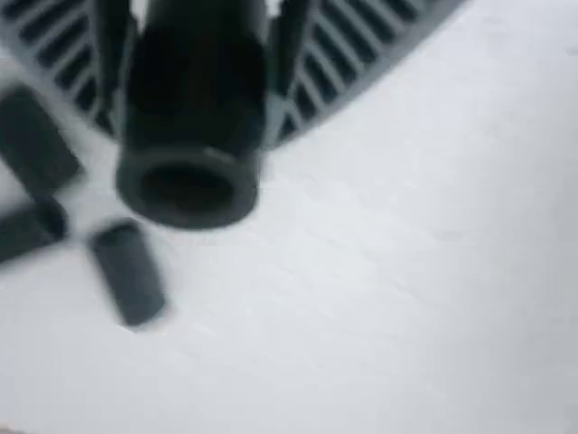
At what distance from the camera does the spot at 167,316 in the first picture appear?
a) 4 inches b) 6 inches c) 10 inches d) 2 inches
c
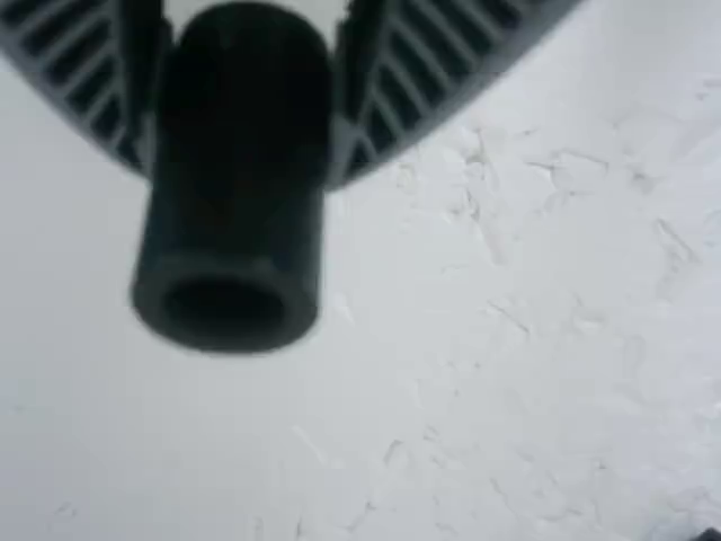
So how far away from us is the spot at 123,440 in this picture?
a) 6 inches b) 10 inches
b
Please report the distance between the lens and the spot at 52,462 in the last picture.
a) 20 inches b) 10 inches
b
